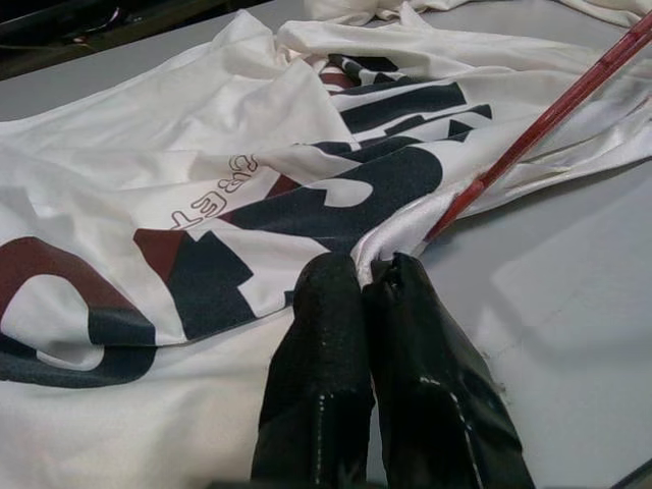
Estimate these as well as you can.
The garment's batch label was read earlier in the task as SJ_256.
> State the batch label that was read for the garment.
Batch label SJ_256
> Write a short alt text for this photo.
Black gripper fingers hold the edge of a crumpled white garment with a dark blue and maroon print.
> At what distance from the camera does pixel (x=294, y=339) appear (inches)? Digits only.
2.8
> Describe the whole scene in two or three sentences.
A wrinkled white garment with large navy and maroon graphics lies on a smooth grey surface. Two black gripper fingers reach in from the bottom and meet at a fold of the cloth, while a thin red rod slants in from the upper right. More white cloth and some dark items are visible along the top edge.
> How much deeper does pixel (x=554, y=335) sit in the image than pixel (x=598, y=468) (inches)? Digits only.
1.2
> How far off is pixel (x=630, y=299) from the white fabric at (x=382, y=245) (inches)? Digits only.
4.1
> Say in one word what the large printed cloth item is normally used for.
Wearing
